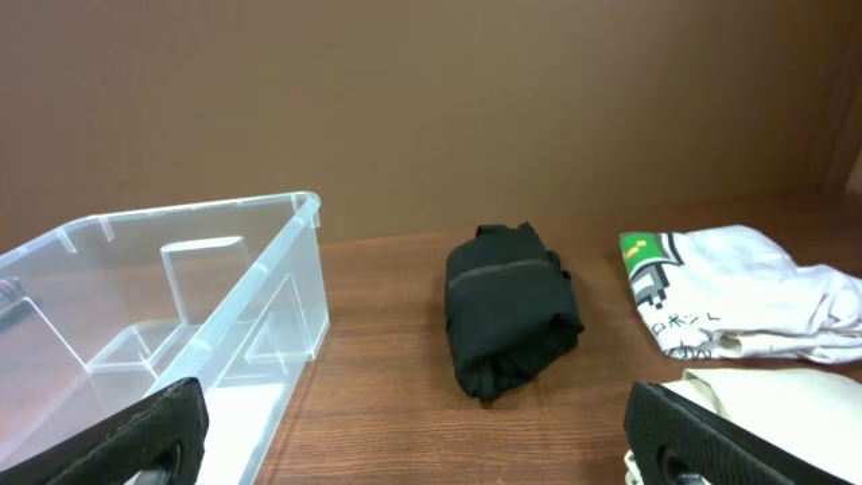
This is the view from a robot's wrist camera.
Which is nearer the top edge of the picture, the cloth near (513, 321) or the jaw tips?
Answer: The cloth near (513, 321)
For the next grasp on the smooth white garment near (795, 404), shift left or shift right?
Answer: right
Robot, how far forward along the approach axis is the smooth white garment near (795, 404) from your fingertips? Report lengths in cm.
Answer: 9.9
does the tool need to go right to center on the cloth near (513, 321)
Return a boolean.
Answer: True
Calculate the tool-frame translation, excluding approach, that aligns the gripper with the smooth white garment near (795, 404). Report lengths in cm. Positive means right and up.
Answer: [19.1, -10.0]
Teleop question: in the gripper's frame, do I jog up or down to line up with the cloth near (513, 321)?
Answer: down
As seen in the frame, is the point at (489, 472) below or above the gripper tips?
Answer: Below
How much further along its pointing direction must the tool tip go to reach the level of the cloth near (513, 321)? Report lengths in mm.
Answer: 196
